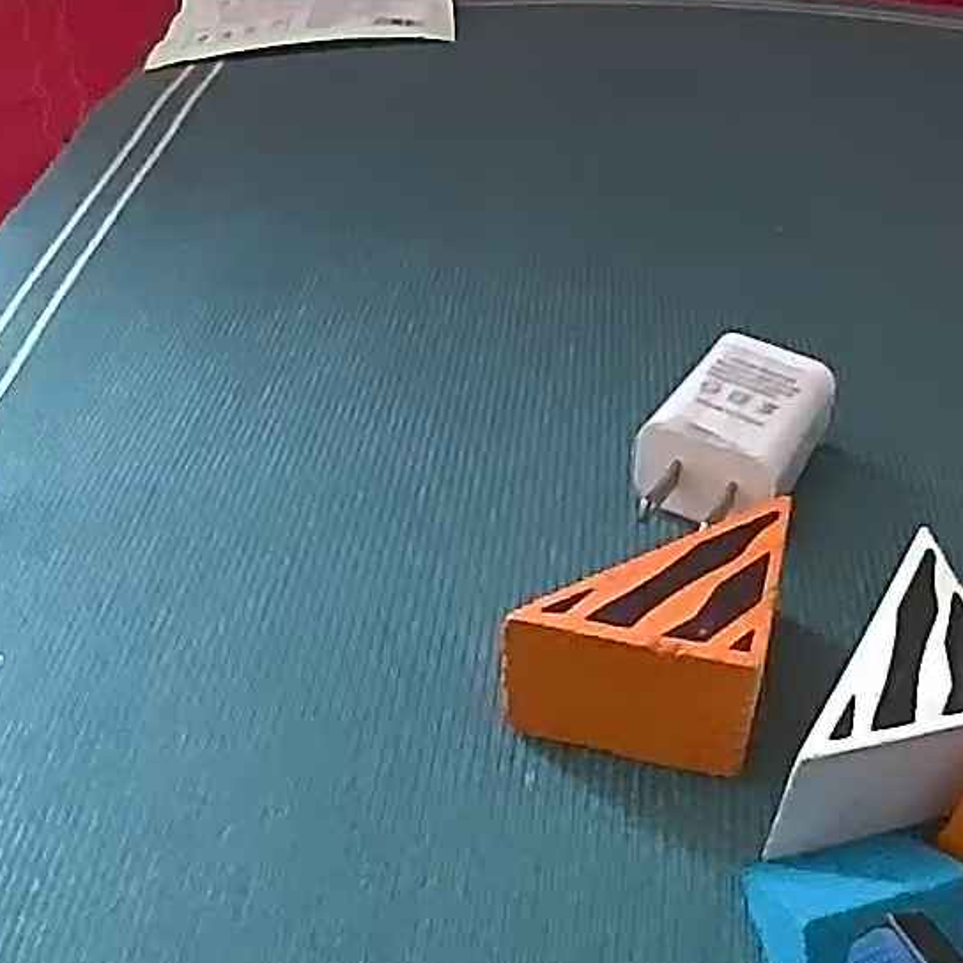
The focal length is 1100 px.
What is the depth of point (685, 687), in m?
0.165
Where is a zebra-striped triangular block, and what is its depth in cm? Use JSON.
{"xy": [926, 691], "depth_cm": 15.0}
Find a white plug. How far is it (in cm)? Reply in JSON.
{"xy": [730, 443], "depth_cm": 20.3}
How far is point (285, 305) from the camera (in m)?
0.295
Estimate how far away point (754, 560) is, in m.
0.172
